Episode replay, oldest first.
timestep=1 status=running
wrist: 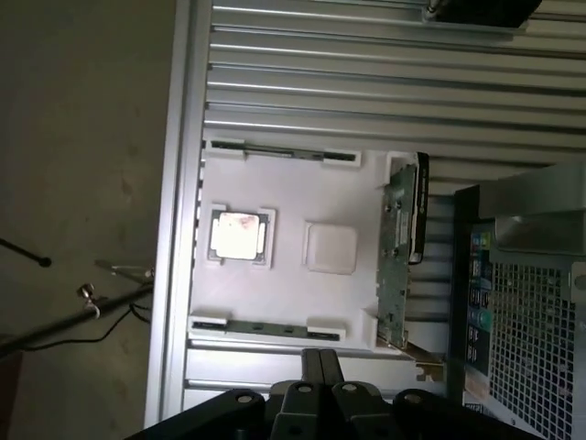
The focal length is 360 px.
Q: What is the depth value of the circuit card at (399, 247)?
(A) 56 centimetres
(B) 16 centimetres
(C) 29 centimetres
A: C
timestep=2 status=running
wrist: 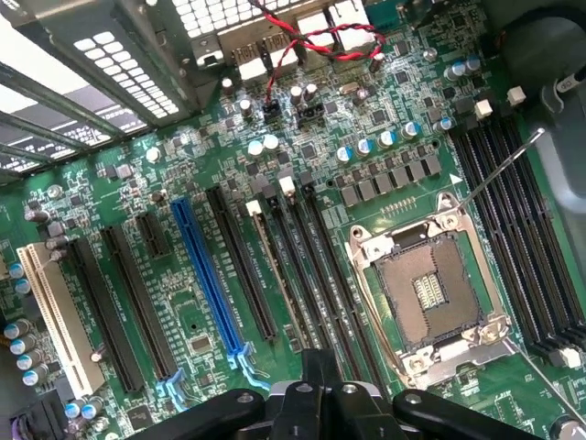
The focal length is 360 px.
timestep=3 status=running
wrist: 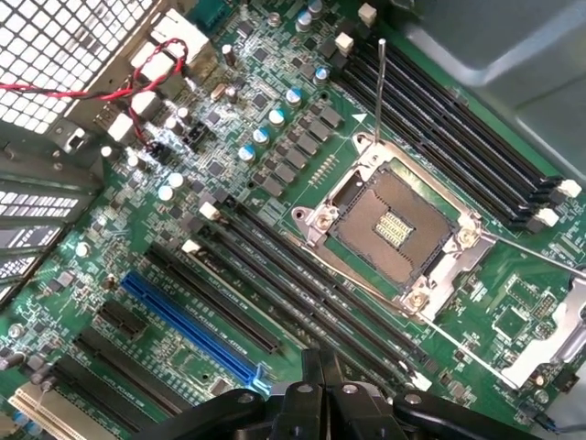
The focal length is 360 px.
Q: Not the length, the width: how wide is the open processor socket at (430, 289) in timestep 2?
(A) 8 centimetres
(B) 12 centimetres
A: A
